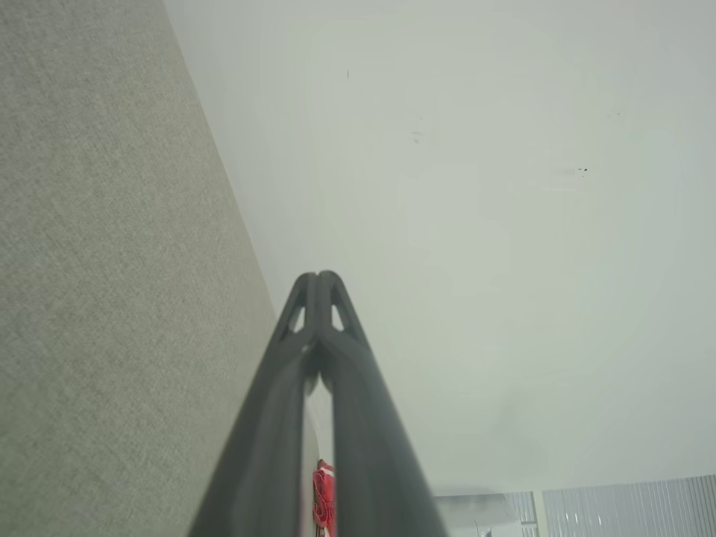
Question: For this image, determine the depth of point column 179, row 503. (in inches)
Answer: Looks like 8.8 in.

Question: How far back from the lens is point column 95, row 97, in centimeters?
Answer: I'd say 18.4 cm.

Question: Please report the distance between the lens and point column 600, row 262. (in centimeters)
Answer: 71.6 cm from the camera.

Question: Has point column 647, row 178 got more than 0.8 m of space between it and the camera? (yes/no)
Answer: no

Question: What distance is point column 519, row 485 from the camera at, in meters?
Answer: 1.202 m, roughly.

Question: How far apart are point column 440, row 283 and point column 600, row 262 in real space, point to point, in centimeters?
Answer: Straight line: 30.1 cm.

